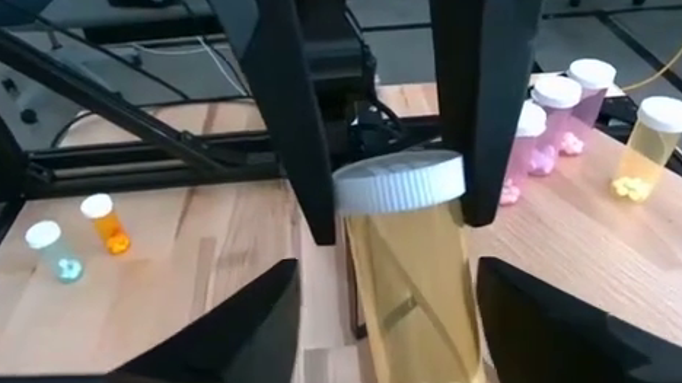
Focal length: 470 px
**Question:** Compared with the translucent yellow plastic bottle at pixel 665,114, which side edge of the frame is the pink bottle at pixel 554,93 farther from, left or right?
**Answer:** right

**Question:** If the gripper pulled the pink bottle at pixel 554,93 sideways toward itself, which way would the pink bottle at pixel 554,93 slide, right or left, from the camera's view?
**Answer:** left

